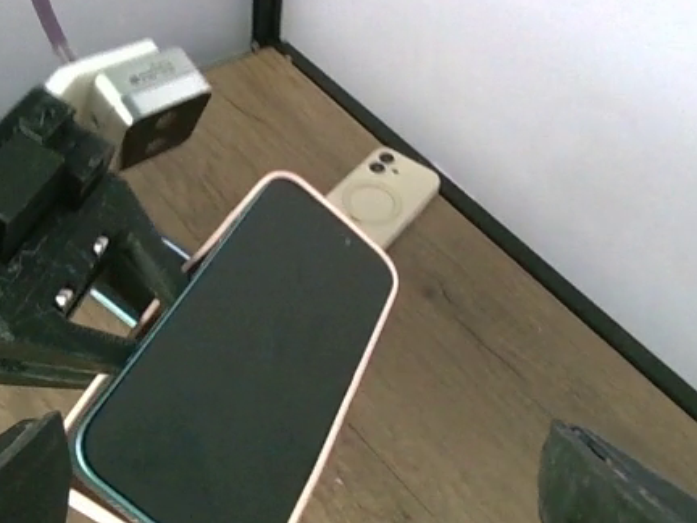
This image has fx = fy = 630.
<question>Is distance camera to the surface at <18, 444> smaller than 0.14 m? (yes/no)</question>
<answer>Yes.</answer>
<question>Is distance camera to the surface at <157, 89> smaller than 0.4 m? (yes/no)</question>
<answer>Yes.</answer>
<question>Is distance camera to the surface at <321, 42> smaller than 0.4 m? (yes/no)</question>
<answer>No.</answer>
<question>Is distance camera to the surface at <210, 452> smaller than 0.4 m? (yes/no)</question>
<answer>Yes.</answer>
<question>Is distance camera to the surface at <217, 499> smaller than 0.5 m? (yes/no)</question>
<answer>Yes.</answer>
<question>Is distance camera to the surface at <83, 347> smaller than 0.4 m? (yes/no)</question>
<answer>Yes.</answer>
